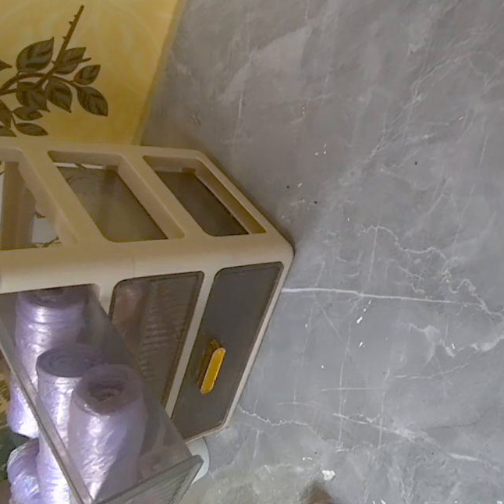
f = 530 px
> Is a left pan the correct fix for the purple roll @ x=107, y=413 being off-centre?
yes
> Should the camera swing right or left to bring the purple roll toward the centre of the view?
left
